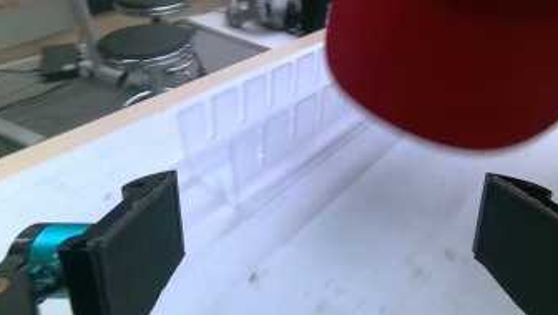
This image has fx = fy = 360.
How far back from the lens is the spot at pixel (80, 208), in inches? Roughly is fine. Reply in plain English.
Measured from the camera, the spot at pixel (80, 208) is 12 inches away.
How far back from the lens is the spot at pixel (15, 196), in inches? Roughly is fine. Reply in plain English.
Measured from the camera, the spot at pixel (15, 196) is 12 inches away.
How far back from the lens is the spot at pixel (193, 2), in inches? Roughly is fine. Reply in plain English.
Measured from the camera, the spot at pixel (193, 2) is 109 inches away.
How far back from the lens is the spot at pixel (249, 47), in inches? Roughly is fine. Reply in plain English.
Measured from the camera, the spot at pixel (249, 47) is 90 inches away.
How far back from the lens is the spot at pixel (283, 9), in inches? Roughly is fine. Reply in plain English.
Measured from the camera, the spot at pixel (283, 9) is 93 inches away.
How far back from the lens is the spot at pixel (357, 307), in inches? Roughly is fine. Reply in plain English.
Measured from the camera, the spot at pixel (357, 307) is 9 inches away.
